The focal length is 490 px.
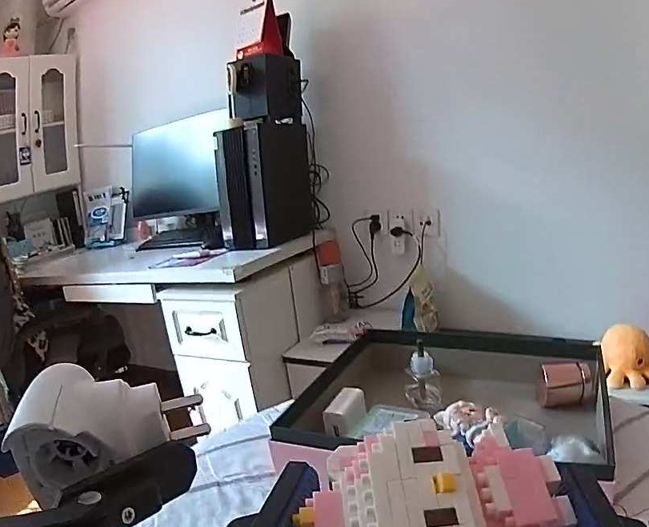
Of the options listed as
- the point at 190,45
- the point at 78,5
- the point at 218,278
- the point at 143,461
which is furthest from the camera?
the point at 78,5

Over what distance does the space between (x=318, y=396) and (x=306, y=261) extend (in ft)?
3.505

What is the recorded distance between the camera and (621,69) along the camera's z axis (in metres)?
1.148

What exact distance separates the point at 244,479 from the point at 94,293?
1326 millimetres

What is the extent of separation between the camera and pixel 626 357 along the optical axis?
1027 mm

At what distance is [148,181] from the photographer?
183.7 centimetres

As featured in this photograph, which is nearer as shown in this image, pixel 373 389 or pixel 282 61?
pixel 373 389

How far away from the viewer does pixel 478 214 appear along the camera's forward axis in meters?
1.433

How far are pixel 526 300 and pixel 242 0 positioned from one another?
59.13 inches

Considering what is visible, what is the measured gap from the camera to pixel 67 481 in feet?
0.416

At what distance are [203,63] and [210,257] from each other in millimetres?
886

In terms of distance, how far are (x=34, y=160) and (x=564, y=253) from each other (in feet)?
7.586

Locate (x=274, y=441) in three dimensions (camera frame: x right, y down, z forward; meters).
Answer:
(-0.046, 0.145, 0.391)

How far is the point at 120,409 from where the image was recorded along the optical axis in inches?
5.46

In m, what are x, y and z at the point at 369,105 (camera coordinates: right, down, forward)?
(0.124, -0.508, 1.529)

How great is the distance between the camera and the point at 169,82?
191.4cm

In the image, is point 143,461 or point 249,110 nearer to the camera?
point 143,461

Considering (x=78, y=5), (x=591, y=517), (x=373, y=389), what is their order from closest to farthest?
(x=591, y=517)
(x=373, y=389)
(x=78, y=5)

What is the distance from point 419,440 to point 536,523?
1.23 inches

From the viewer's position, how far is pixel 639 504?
0.946 ft

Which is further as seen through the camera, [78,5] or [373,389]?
[78,5]

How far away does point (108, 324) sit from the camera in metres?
1.839

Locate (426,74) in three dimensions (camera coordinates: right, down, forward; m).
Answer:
(0.285, -0.590, 1.425)
